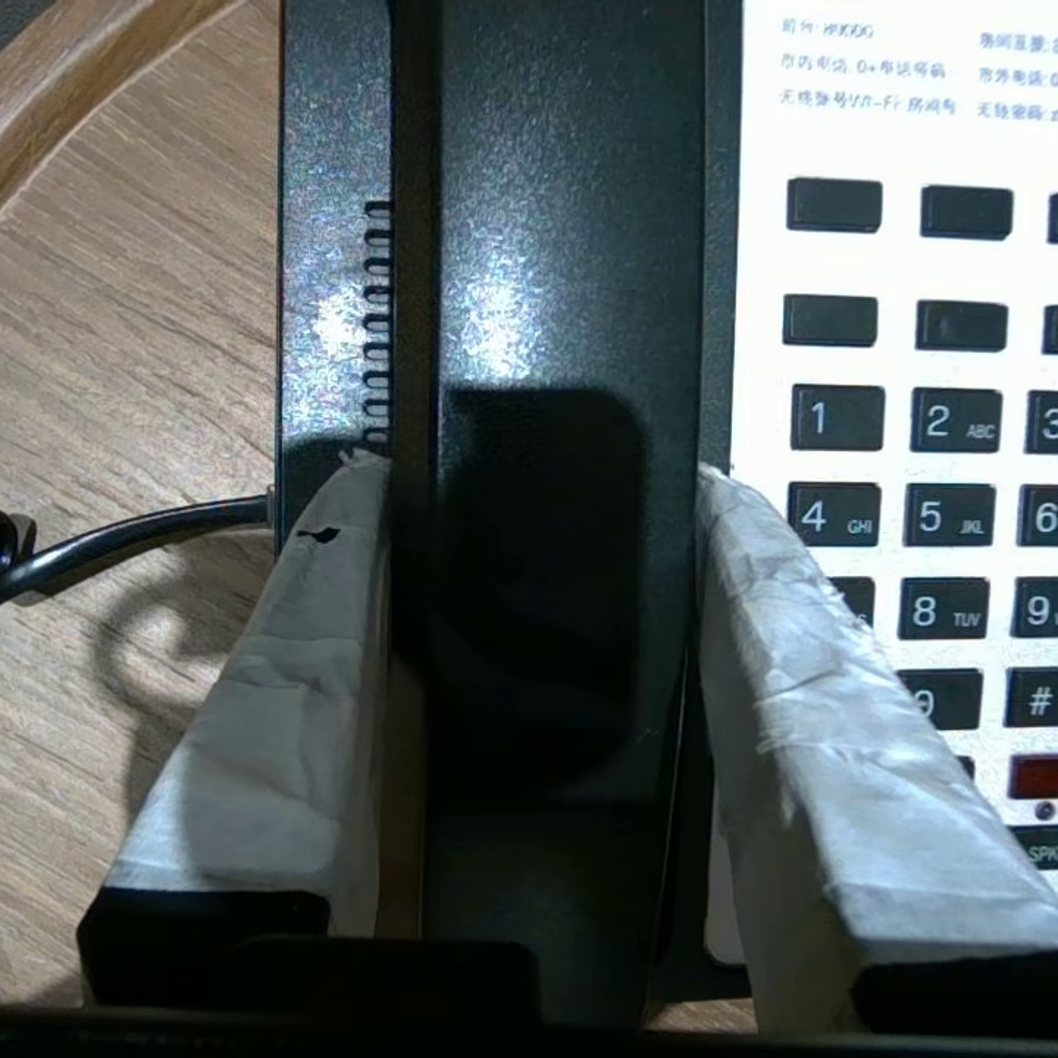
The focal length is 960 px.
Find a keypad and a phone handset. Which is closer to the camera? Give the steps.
Keypad: pixel (954, 516), depth ≈ 15.5 cm
Phone handset: pixel (557, 293), depth ≈ 9.8 cm
Comparison: 9.8 < 15.5
Answer: phone handset
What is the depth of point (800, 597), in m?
0.08
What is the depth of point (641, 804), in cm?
10.0
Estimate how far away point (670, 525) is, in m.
0.10
